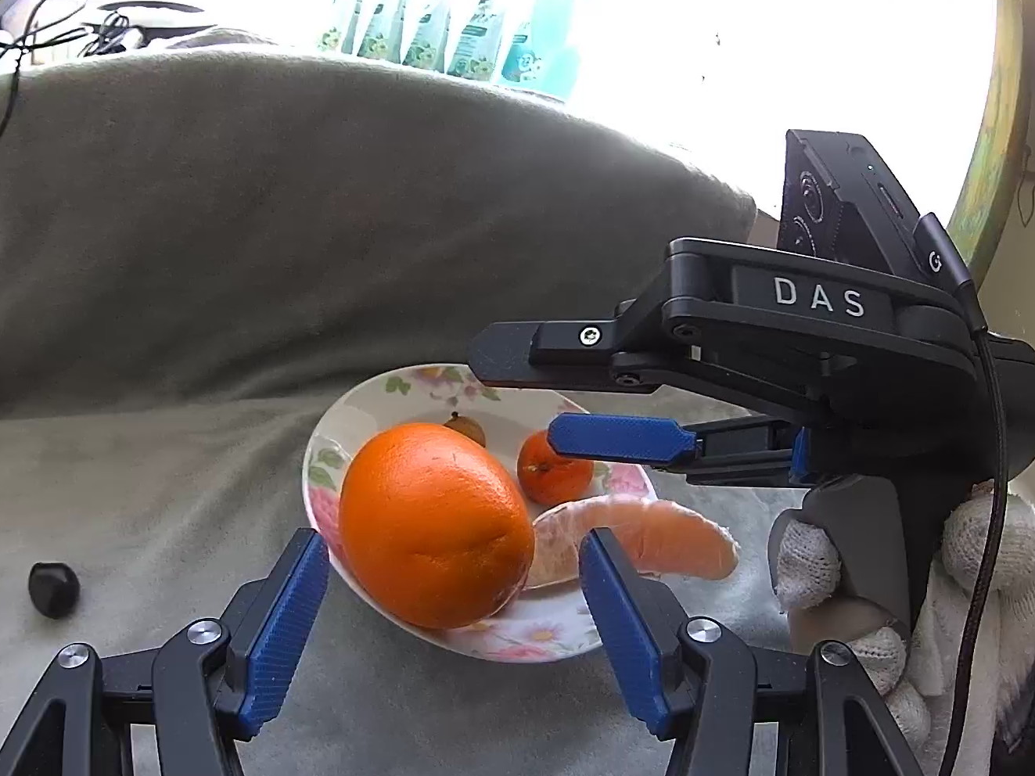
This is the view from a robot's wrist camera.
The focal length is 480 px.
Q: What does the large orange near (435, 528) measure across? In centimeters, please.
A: 7.0 centimetres
